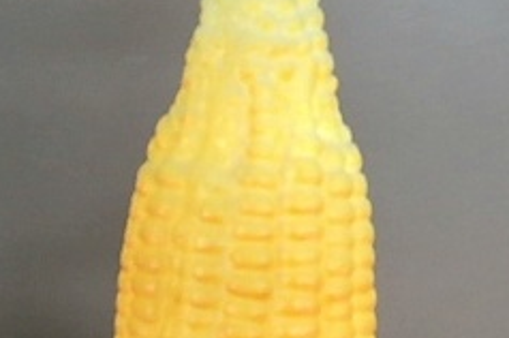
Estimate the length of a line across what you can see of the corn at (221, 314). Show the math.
Real size ≈ 4.7 cm
Edge pixels: (118, 309), (375, 323)
Apparent size = sqrt((375 - 118)^2 + (323 - 309)^2) = 257 px
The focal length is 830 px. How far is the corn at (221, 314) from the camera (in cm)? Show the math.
Distance from the camera = focal length * real size / apparent size = 830 * 4.7 / 257 = 15.2 cm
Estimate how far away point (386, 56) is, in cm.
35.7
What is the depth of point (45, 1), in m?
0.349
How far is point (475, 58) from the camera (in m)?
0.357
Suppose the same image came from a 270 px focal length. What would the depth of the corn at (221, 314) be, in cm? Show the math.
Distance from the camera = focal length * real size / apparent size = 270 * 4.7 / 257 = 4.9 cm
